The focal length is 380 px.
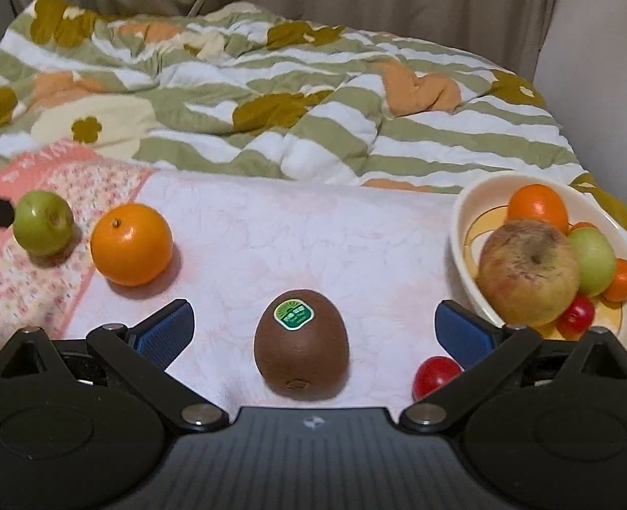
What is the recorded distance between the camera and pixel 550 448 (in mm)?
46

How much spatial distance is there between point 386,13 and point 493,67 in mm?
433

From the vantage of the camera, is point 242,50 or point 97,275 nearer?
point 97,275

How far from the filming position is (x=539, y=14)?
0.93 meters

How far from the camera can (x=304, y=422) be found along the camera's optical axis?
5.9 cm

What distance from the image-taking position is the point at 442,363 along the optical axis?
0.21m

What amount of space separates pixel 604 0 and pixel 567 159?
21.08 inches

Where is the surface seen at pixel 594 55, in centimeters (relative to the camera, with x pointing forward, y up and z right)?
(74.6, 53.4, 80.0)

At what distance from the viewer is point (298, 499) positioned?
0.04 m

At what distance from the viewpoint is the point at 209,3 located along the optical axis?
3.556 feet

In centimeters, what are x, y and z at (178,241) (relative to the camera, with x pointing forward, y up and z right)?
(28.0, 0.9, -10.3)

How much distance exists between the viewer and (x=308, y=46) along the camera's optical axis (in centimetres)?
94.7

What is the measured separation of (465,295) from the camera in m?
0.27

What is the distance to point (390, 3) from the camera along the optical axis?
1.11m

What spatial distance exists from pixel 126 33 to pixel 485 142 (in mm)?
952

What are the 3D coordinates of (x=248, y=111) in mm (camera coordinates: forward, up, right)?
(696, 275, -126)

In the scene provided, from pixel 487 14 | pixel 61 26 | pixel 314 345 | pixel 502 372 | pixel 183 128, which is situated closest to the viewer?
pixel 502 372

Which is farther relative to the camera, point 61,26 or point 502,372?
point 61,26

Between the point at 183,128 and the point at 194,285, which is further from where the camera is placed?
the point at 183,128

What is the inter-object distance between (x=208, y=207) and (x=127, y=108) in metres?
0.52

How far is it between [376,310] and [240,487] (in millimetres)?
217

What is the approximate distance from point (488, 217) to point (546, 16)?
1165 millimetres

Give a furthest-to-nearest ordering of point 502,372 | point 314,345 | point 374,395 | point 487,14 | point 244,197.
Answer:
1. point 487,14
2. point 244,197
3. point 374,395
4. point 314,345
5. point 502,372
